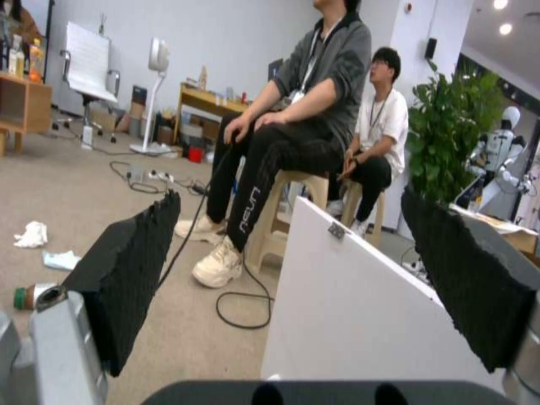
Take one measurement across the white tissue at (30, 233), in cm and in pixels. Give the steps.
Real size ~ 9.2 cm
Edges: (30, 222), (30, 247)
Apparent size = 247 - 222 = 25 px
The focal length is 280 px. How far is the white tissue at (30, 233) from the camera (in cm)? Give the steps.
Distance from the camera = focal length * real size / apparent size = 280 * 9.2 / 25 = 103.0 cm
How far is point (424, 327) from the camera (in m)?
0.347
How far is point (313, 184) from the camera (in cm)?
136.8
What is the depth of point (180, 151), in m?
3.854
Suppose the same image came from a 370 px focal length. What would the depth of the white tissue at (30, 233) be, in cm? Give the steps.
Distance from the camera = focal length * real size / apparent size = 370 * 9.2 / 25 = 136.2 cm
